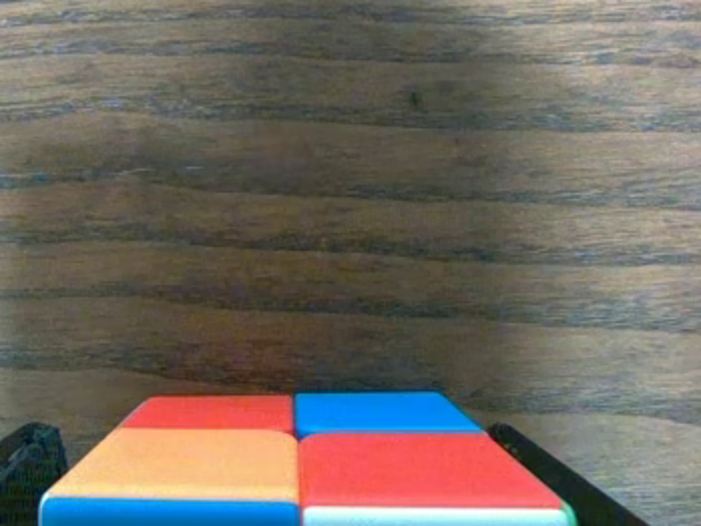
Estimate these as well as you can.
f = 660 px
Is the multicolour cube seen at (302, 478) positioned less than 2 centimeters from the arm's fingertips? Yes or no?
no
